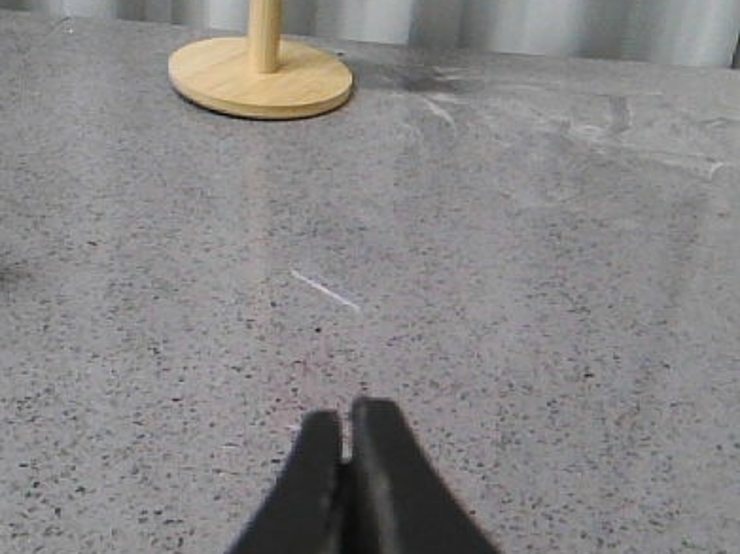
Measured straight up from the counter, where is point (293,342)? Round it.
0 cm
